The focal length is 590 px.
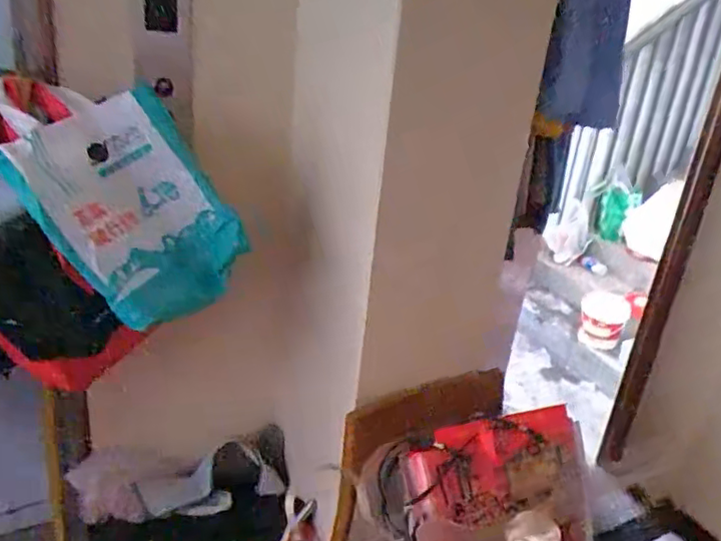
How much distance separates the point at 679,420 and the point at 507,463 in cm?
133.4

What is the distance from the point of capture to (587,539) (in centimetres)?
124.4

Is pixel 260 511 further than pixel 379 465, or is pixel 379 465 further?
pixel 260 511

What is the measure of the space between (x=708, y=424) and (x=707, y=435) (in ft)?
0.134

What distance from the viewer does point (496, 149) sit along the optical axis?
1266mm

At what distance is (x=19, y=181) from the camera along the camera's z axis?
3.012 ft

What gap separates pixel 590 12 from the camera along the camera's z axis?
1005 mm

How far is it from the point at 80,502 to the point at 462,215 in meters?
1.159

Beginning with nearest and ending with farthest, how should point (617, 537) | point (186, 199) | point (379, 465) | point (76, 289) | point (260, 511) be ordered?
point (76, 289) → point (186, 199) → point (379, 465) → point (260, 511) → point (617, 537)

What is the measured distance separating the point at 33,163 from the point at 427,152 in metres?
0.729

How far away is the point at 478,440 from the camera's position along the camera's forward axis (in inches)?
48.47

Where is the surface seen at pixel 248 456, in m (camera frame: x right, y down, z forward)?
(-0.292, 0.490, 1.587)

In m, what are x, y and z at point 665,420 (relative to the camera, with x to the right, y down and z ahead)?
(1.192, 0.585, 2.220)

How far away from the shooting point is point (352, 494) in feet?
4.076

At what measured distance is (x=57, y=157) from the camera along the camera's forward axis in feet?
3.037

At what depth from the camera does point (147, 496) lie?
1504 millimetres

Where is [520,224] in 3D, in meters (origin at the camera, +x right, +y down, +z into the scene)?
(0.535, -0.153, 1.936)

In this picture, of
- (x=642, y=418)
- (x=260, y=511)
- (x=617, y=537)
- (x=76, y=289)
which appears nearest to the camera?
(x=76, y=289)

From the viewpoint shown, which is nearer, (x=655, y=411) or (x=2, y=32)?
(x=2, y=32)

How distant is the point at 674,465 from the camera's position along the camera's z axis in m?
2.148

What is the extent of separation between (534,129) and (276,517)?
1.173 m

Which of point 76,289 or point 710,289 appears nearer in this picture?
point 76,289

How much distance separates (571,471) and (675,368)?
126.0 centimetres
